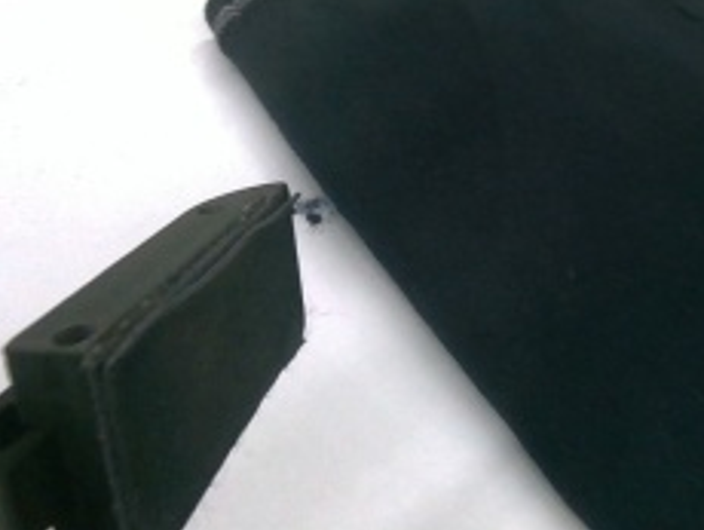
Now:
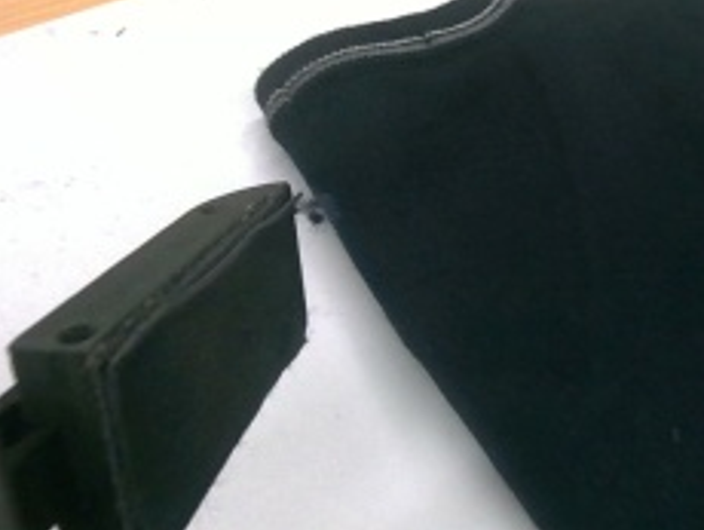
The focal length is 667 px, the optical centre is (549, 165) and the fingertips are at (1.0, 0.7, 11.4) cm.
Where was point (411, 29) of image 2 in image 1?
out of view
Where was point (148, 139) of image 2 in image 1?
[100, 51]
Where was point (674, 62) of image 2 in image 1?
[589, 5]
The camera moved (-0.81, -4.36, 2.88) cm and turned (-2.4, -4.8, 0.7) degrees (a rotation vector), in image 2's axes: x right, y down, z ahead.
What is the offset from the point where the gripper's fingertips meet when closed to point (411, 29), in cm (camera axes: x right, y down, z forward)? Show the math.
In image 1: out of view, so can't triangulate
Depth by eye ≈ 24.9 cm
Right of the camera = (x - centre x) × depth / focal length = (411 - 549) × 24.9 / 667 = -5.2 cm
Down from the camera = (y - centre y) × depth / focal length = (29 - 165) × 24.9 / 667 = -5.1 cm
Offset = (right, down, depth) - fingertips = (-5.2, -5.1, 24.9) - (1.0, 0.7, 11.4) = (-6.2, -5.8, 13.5) cm
Would the fingertips close on that exact spot? no
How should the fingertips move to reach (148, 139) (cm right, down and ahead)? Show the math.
In image 1: (100, 51)
Lens distortion: small
Corrected for the turn = (100, 51) rotated by (2.4, 4.8, -0.7) degrees = (173, 33)
Shift in y = 33 - 139 = -106 px
Pixels from centre = 33 - 165 = -132 px
Depth = (focal length × move down - pixels from centre × move ahead) / shift = (667 × (-4.36) - (-132) × 2.88) / (-106) = (-2908.12 - (-380.16)) / (-106) = -2527.96 / (-106) = 23.8 cm
Right of the camera = (x - centre x) × depth / focal length = (148 - 549) × 23.8 / 667 = -14.3 cm
Down from the camera = (y - centre y) × depth / focal length = (139 - 165) × 23.8 / 667 = -0.9 cm
Offset = (right, down, depth) - fingertips = (-14.3, -0.9, 23.8) - (1.0, 0.7, 11.4) = (-15.3, -1.6, 12.4) cm
Would the fingertips close on that exact spot? no
